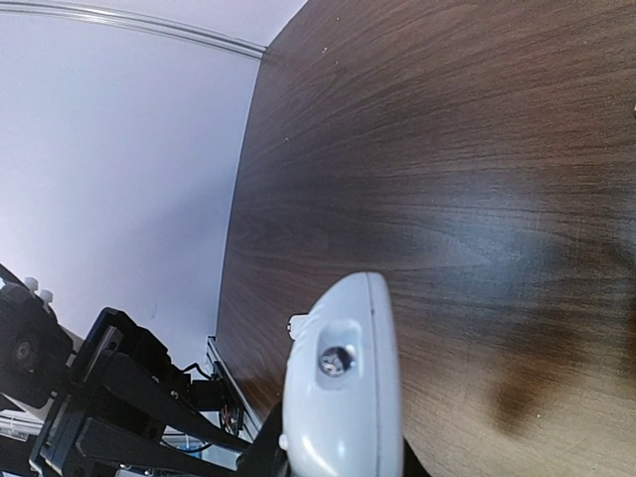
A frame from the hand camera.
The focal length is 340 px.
distance camera the spot at (534, 335)
(in cm) Tell me briefly.

Depth: 14.2cm.

distance the spot at (534, 335) and the spot at (71, 419)
(in cm) Tell me briefly.

~22.8cm

Tell me the distance between the camera and the spot at (476, 122). (in cm) Tell me briefly.

19.1cm or so.

Between the spot at (548, 26) and the spot at (492, 61), what's the distance, in cm? Tell me briefly.

Close to 4.6cm.

how far between the spot at (442, 463) and the spot at (476, 122)
(in cm) Tell me briefly.

They're about 21.8cm apart.

Depth of the spot at (119, 24) from the viewer, in cm? Tell me briefly.

I'd say 59.0cm.

